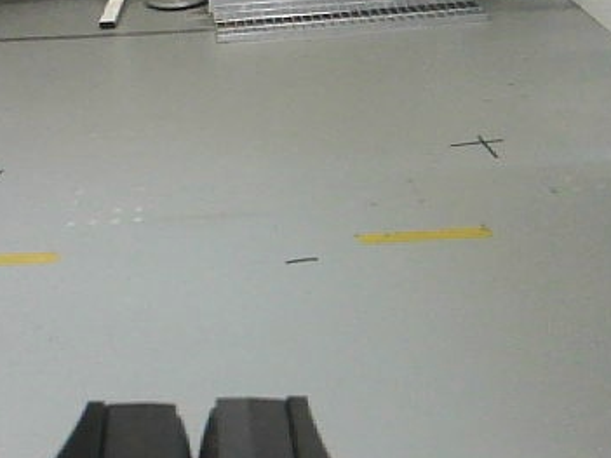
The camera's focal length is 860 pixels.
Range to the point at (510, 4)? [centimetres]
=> 327.6 centimetres
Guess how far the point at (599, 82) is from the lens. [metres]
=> 2.610 metres
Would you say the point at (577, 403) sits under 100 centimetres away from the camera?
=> no
